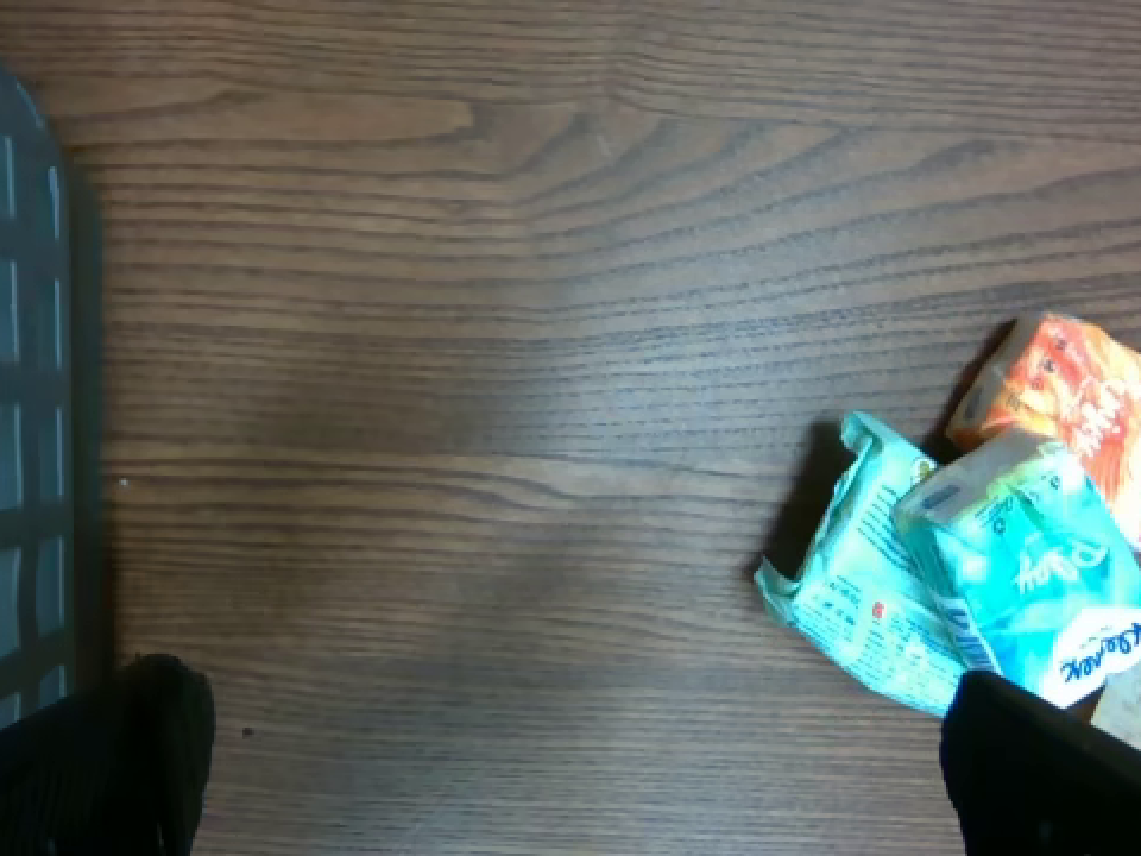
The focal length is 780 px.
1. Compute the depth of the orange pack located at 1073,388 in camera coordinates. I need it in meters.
Roughly 0.252 m.
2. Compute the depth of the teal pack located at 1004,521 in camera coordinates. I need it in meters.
Roughly 0.219 m.
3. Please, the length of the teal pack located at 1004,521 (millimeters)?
Roughly 79 mm.
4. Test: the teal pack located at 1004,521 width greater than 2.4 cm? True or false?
True.
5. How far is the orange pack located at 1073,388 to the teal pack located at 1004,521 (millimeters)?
Roughly 66 mm.
